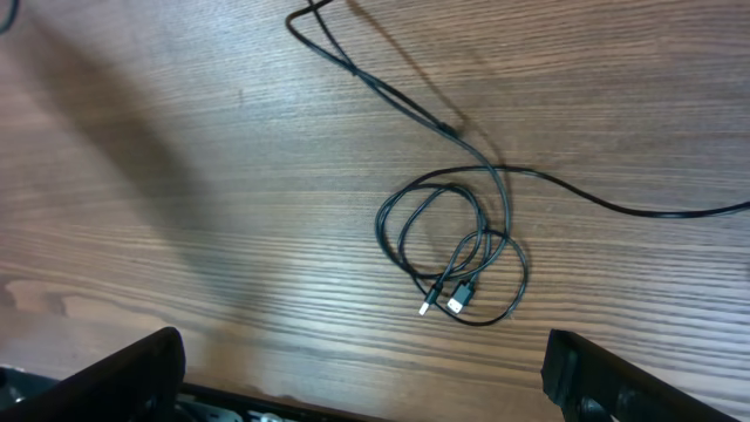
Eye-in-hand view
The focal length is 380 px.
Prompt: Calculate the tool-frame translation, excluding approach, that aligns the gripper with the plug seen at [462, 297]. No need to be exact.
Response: 8 cm to the right, then 13 cm down

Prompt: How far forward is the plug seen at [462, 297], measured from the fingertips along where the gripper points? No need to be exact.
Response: roughly 19 cm

